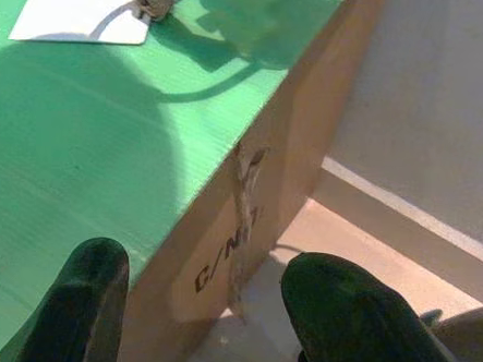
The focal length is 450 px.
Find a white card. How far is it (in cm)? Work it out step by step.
Location: (60, 12)
Endpoints: (22, 10), (147, 15)
Apparent size = sqrt((147 - 22)^2 + (15 - 10)^2) = 125 px
Physical size ≈ 7.3 cm
Depth = focal length * physical size / apparent size = 450 * 7.3 / 125 = 26.3 cm
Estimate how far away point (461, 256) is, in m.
0.654
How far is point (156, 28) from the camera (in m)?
0.245
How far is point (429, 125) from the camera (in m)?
0.523
